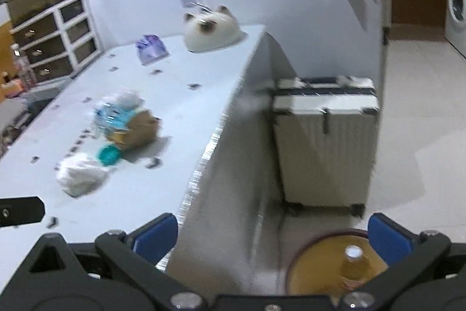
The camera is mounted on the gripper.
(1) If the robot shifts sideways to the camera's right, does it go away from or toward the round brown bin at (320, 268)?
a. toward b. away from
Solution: a. toward
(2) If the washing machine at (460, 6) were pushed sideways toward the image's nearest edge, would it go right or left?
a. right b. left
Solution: a. right
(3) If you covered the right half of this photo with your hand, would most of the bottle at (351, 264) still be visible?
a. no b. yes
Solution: a. no
